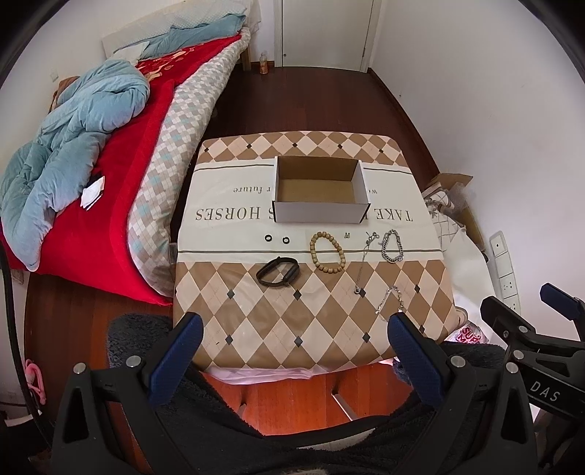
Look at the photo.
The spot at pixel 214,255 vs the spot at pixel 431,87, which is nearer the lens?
spot at pixel 214,255

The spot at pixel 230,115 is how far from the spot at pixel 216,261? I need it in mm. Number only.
1318

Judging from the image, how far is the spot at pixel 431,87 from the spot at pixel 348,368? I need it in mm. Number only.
1497

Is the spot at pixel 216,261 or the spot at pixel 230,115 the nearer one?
spot at pixel 216,261

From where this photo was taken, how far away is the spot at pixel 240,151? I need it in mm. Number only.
533

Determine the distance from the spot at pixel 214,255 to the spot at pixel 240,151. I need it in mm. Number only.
289

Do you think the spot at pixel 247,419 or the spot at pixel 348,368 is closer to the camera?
spot at pixel 348,368

